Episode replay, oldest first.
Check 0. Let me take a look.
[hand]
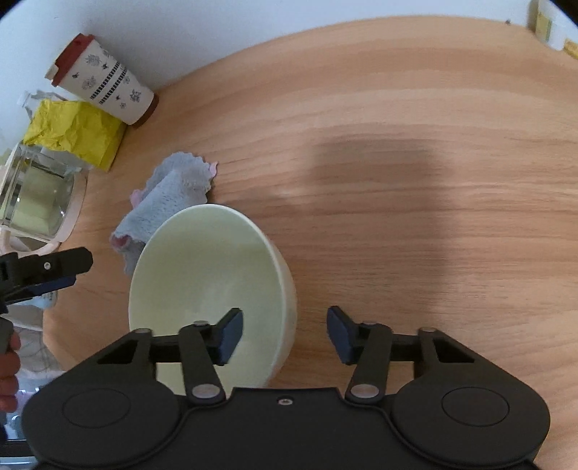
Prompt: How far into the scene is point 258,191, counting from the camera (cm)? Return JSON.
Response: {"value_cm": 22.7}

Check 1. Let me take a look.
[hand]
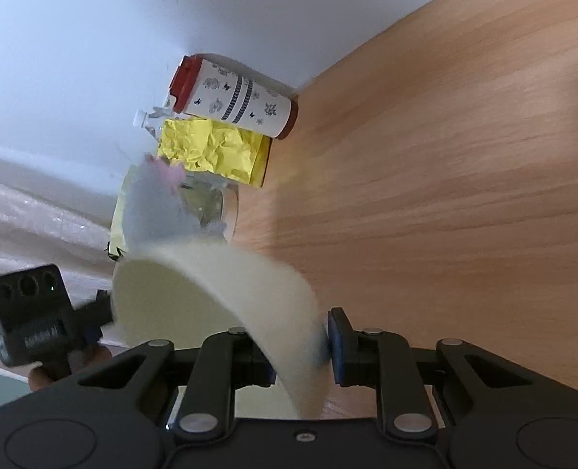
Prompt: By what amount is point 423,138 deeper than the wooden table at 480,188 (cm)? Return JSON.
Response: {"value_cm": 6.0}

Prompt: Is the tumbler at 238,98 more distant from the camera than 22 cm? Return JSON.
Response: {"value": true}

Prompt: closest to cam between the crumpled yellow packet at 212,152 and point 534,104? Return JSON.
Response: {"value": "point 534,104"}

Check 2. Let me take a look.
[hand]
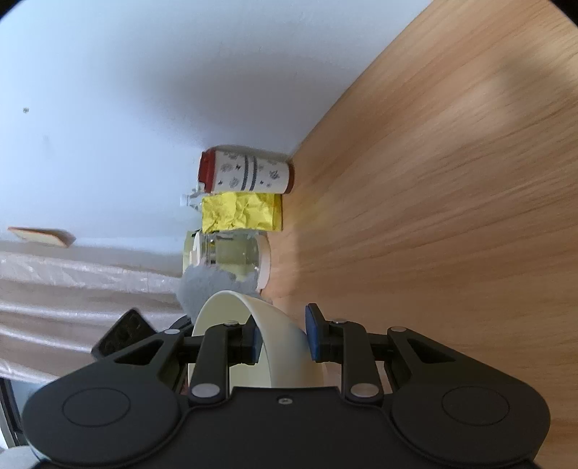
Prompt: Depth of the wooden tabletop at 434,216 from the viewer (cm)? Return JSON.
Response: {"value_cm": 21.9}

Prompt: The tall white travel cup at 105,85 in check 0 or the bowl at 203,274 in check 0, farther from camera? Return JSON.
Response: {"value": "tall white travel cup"}

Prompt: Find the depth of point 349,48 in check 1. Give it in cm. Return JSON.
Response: {"value_cm": 41.6}

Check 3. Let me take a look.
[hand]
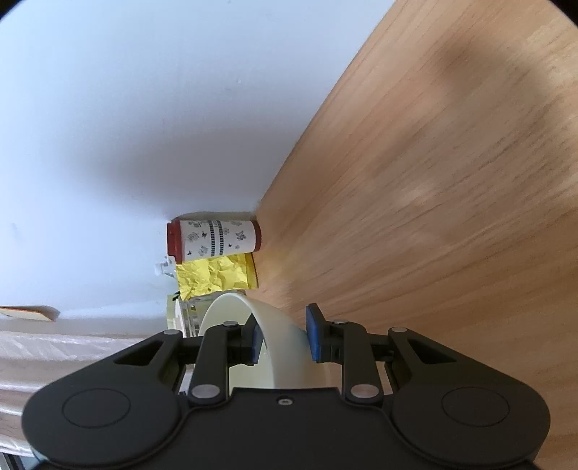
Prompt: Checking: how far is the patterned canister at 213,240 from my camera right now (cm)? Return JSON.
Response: {"value_cm": 50.1}

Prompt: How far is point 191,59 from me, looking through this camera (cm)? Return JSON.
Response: {"value_cm": 20.4}

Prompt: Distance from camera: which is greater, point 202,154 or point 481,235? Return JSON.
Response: {"value": "point 202,154"}

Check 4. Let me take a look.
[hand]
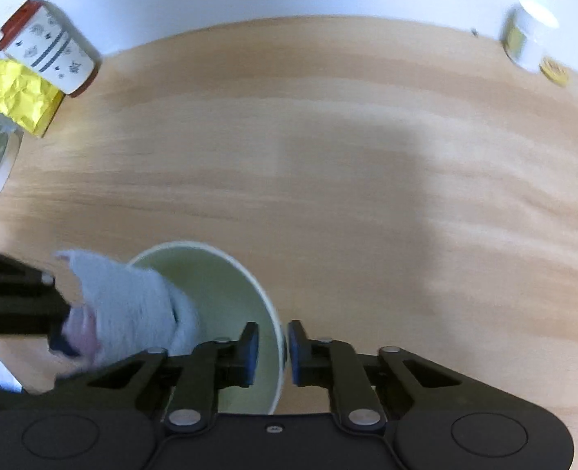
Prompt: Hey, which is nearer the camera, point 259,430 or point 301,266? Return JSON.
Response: {"value": "point 259,430"}

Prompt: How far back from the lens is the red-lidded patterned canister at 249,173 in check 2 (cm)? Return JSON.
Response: {"value_cm": 49.5}

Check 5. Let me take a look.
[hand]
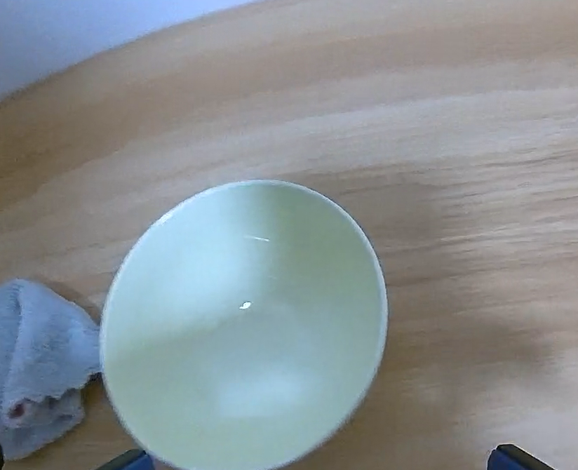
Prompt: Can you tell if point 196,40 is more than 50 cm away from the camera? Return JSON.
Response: {"value": false}

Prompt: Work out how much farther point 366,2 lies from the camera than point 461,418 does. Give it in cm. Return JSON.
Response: {"value_cm": 13.4}

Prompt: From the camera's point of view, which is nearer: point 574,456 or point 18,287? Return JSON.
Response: {"value": "point 574,456"}

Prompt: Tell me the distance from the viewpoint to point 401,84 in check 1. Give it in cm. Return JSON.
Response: {"value_cm": 32.8}

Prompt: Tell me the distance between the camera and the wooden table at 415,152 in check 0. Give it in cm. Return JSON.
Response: {"value_cm": 17.8}

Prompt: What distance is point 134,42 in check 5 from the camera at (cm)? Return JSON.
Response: {"value_cm": 41.2}

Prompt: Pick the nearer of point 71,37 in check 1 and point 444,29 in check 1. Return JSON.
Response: {"value": "point 444,29 in check 1"}

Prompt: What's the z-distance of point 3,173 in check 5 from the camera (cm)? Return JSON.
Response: {"value_cm": 40.0}

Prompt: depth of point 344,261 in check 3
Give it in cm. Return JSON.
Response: {"value_cm": 31.0}

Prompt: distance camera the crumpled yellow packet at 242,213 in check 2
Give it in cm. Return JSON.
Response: {"value_cm": 59.1}

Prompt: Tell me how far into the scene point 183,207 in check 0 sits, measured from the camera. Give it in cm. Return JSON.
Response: {"value_cm": 19.1}

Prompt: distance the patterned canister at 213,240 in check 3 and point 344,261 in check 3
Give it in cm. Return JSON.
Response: {"value_cm": 28.5}

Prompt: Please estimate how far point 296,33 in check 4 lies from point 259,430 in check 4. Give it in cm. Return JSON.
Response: {"value_cm": 34.0}

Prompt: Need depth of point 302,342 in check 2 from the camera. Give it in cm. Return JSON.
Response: {"value_cm": 11.6}

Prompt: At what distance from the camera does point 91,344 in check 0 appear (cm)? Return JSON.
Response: {"value_cm": 29.7}

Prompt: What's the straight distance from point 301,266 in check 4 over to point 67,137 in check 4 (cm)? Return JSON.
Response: {"value_cm": 38.6}

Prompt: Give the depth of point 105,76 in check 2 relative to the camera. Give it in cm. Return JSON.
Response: {"value_cm": 24.6}

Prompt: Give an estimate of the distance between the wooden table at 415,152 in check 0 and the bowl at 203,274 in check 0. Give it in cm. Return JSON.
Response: {"value_cm": 17.8}

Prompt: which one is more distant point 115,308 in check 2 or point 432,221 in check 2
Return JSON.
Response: {"value": "point 115,308 in check 2"}

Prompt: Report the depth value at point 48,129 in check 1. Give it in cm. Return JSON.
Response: {"value_cm": 77.3}

